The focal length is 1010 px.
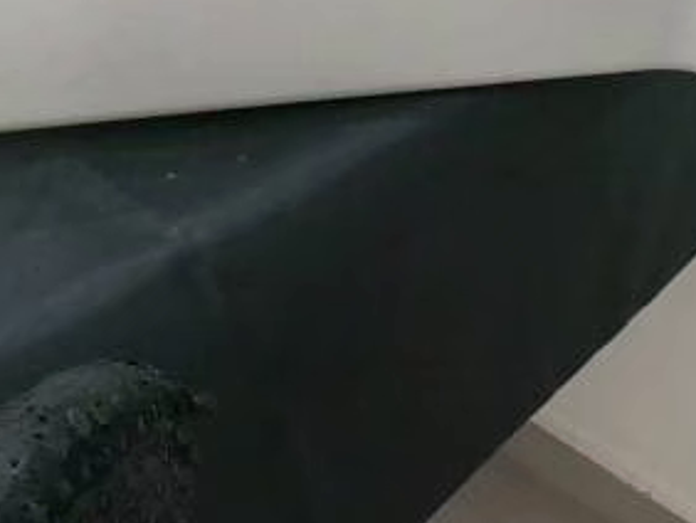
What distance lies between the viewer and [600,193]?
0.29m

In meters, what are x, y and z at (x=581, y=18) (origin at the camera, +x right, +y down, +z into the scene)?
(0.056, -0.058, 0.242)

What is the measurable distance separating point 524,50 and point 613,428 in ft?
2.32

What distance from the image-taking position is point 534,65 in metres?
0.25

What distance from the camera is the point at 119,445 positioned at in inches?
3.29

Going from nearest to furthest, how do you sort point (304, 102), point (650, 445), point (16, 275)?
point (16, 275), point (304, 102), point (650, 445)

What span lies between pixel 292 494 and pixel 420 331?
0.167ft

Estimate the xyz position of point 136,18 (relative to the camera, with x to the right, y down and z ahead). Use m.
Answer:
(-0.045, -0.052, 0.221)

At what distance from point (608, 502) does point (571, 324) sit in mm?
688

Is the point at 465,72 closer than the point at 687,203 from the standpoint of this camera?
Yes

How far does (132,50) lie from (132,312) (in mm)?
63

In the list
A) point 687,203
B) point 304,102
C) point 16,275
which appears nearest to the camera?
point 16,275

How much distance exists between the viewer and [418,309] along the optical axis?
25.0cm

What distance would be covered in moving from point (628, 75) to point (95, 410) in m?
0.23

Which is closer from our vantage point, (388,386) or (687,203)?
(388,386)

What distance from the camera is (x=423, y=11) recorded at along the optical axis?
0.23m

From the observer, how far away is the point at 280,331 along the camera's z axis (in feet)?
0.72

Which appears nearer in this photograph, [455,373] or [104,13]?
[104,13]

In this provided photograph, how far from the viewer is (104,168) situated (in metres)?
0.22

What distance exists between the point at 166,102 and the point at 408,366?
86mm

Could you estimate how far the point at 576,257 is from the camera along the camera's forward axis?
29.4 cm

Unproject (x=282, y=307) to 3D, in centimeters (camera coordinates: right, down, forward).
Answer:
(-1.4, 1.0, 21.9)

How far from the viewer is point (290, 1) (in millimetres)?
225
